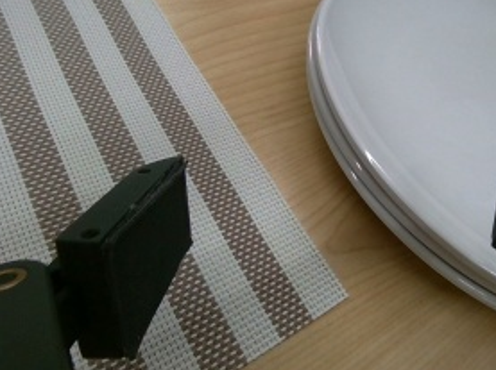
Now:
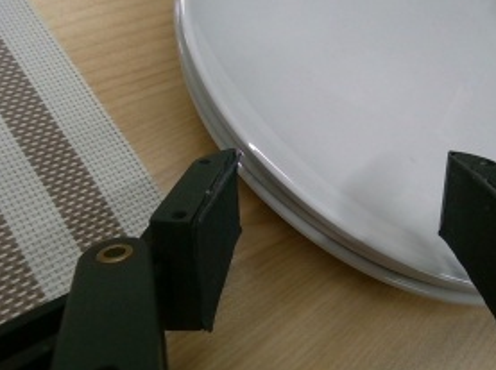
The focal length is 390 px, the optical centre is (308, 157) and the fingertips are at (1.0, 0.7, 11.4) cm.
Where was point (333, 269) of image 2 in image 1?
[442, 293]
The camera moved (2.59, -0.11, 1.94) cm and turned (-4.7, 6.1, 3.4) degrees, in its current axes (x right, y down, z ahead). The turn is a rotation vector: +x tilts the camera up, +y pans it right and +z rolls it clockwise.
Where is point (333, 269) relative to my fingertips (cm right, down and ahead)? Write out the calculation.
In image 1: (442, 293)
Lens distortion: small
With the camera's turn undone = (442, 293) rotated by (4.7, -6.1, -3.4) degrees = (401, 248)
Parallax in x = 401 − 333 = 68 px
Pixels from centre = 401 − 308 = 93 px
Depth = (focal length × move right − pixels from centre × move ahead) ÷ parallax = (390 × 2.59 − 93 × 1.94) ÷ 68 = (1010.1 − 180.42) ÷ 68 = 829.68 ÷ 68 = 12.2 cm
Right of the camera = (x − centre x) × depth ÷ focal length = (333 − 308) × 12.2 ÷ 390 = 0.8 cm
Down from the camera = (y − centre y) × depth ÷ focal length = (269 − 157) × 12.2 ÷ 390 = 3.5 cm
Offset = (right, down, depth) − fingertips = (0.8, 3.5, 12.2) − (1.0, 0.7, 11.4) = (-0.2, 2.8, 0.8) cm
Between the fingers? no
